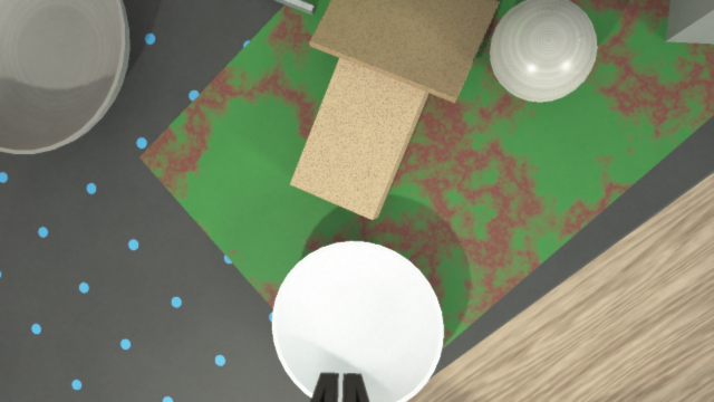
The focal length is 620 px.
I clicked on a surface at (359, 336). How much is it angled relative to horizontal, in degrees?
0
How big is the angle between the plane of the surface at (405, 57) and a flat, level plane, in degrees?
20
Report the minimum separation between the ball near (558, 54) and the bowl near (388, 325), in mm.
132
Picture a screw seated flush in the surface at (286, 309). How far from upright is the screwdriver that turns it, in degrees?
57
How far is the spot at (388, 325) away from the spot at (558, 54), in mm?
224
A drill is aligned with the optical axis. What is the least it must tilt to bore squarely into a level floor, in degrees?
11
